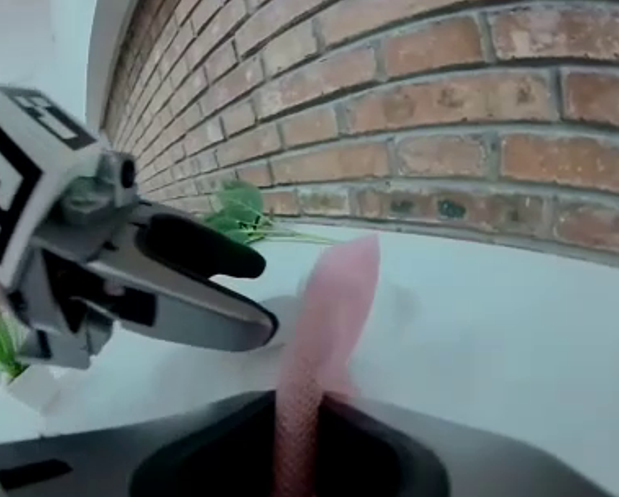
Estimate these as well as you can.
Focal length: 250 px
Say the depth of the point at (342, 100). I need it in cm. About 29.6 centimeters
Let me know whether the point at (446, 286) is farther from the camera than 40 centimeters. No
Which is closer: the point at (374, 389), the point at (435, 192)? The point at (374, 389)
Would you say the point at (489, 236) sits under 59 centimeters away from the camera? Yes
